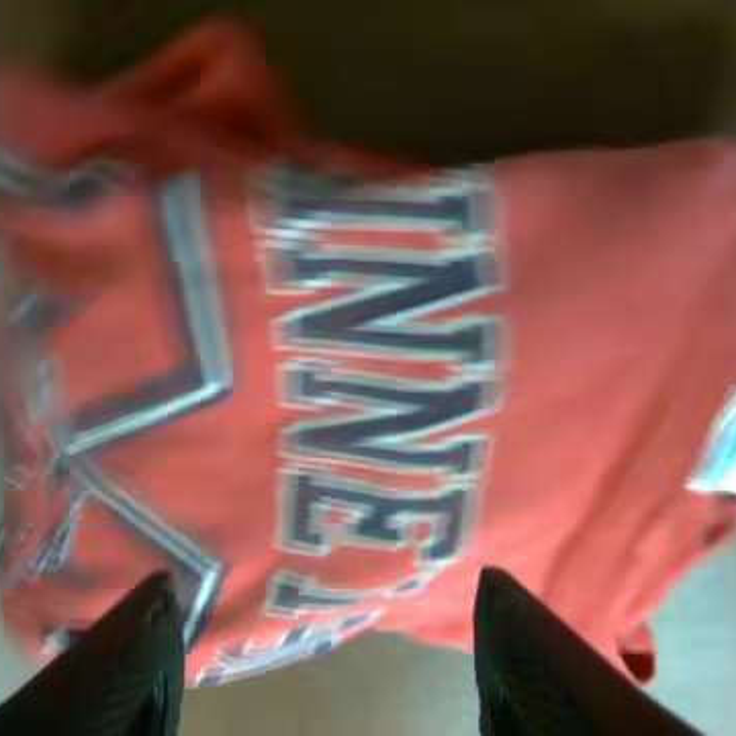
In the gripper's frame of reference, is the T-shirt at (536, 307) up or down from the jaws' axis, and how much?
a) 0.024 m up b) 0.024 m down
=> a
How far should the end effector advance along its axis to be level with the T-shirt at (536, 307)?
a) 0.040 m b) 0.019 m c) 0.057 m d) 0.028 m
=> c
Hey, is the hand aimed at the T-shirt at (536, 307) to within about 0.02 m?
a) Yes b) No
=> b
